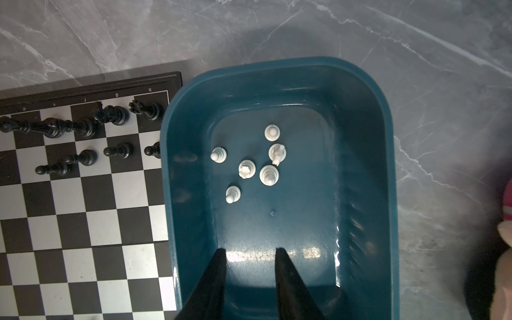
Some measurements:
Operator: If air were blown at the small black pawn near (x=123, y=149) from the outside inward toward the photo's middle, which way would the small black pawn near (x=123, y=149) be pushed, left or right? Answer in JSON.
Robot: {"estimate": "right"}
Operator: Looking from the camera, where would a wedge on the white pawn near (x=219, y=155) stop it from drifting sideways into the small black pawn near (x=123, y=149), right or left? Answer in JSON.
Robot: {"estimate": "left"}
